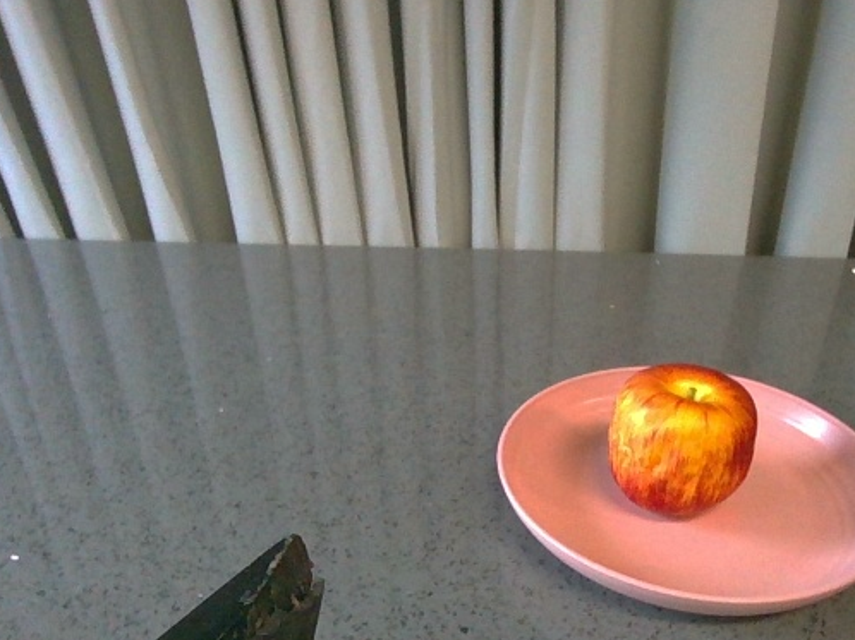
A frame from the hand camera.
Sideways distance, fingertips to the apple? 2.4 inches to the right
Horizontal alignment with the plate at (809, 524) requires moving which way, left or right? Right
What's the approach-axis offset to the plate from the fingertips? Around 7.1 inches
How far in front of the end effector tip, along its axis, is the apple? Around 7.1 inches
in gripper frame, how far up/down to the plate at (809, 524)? 5.9 inches down
